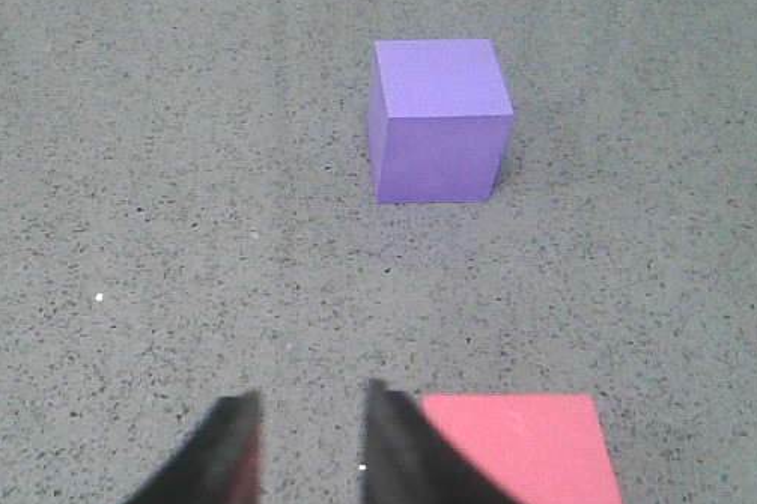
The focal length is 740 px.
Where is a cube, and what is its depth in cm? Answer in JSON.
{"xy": [440, 109], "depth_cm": 35.6}
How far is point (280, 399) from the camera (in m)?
0.326
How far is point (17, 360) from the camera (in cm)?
33.7
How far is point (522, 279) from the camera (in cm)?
36.9
